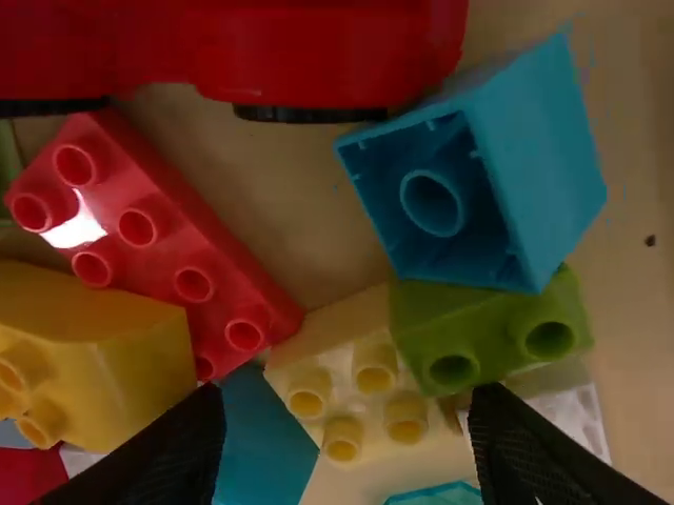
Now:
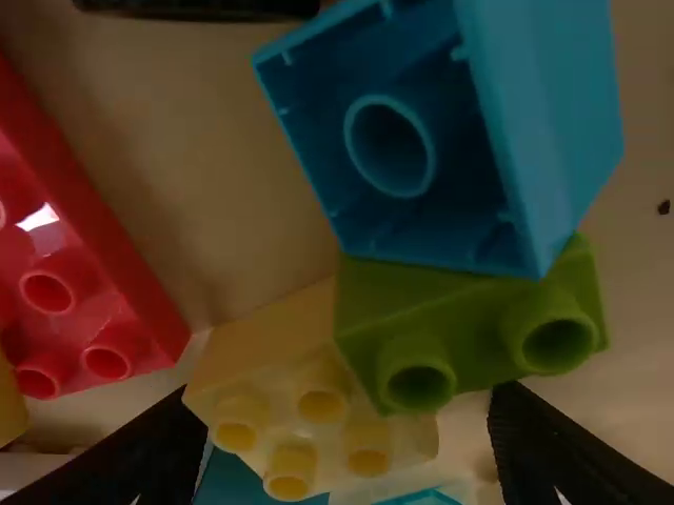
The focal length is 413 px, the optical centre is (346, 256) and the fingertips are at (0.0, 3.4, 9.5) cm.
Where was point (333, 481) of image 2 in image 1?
[377, 447]
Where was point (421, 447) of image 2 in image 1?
[450, 424]
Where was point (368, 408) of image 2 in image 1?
[412, 385]
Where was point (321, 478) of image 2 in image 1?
[367, 445]
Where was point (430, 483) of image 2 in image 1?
[456, 476]
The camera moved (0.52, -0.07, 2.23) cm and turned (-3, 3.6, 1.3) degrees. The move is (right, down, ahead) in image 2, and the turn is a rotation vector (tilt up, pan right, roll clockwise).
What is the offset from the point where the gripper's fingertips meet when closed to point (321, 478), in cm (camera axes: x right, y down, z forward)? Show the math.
Same point in image 1: (367, 445)
Lens distortion: small
Corrected for the turn = (367, 445) rotated by (3, -3.6, -1.3) degrees = (345, 419)
Shift in y = 419 - 478 = -59 px
Pixels from centre = 419 - 256 = 163 px
Depth = (focal length * move down - pixels from centre * move ahead) / shift = (413 * (-0.07) - 163 * 2.23) / (-59) = (-28.91 - 363.49) / (-59) = -392.4 / (-59) = 6.7 cm
Right of the camera = (x - centre x) * depth / focal length = (321 - 346) * 6.7 / 413 = -0.4 cm
Down from the camera = (y - centre y) * depth / focal length = (478 - 256) * 6.7 / 413 = 3.6 cm
Offset = (right, down, depth) - fingertips = (-0.4, 3.6, 6.7) - (0.0, 3.4, 9.5) = (-0.4, 0.2, -2.8) cm
Is that point where the fingertips would close? maybe
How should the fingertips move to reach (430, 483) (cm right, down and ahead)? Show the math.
Same point in image 1: (456, 476)
Lens distortion: small
Corrected for the turn = (456, 476) rotated by (3, -3.6, -1.3) degrees = (431, 444)
Shift in y = 444 - 483 = -39 px
Pixels from centre = 444 - 256 = 188 px
Depth = (focal length * move down - pixels from centre * move ahead) / shift = (413 * (-0.07) - 188 * 2.23) / (-39) = (-28.91 - 419.24) / (-39) = -448.15 / (-39) = 11.5 cm
Right of the camera = (x - centre x) * depth / focal length = (430 - 346) * 11.5 / 413 = 2.3 cm
Down from the camera = (y - centre y) * depth / focal length = (483 - 256) * 11.5 / 413 = 6.3 cm
Offset = (right, down, depth) - fingertips = (2.3, 6.3, 11.5) - (0.0, 3.4, 9.5) = (2.3, 2.9, 2.0) cm
Is that point where the fingertips would close? no
